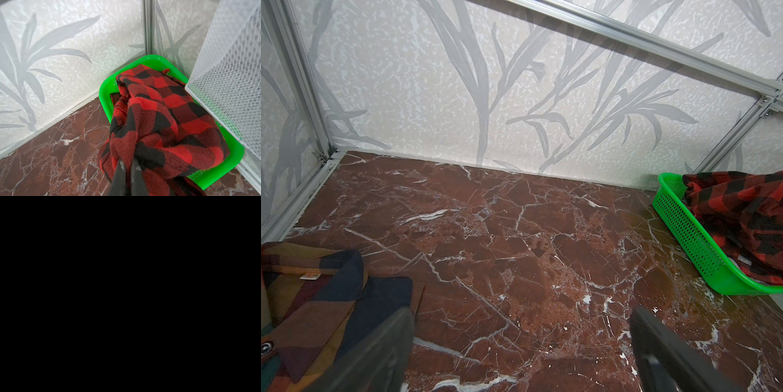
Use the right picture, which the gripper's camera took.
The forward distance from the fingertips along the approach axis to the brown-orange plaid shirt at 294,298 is 15.2 cm.
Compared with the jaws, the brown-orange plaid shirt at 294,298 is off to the left.
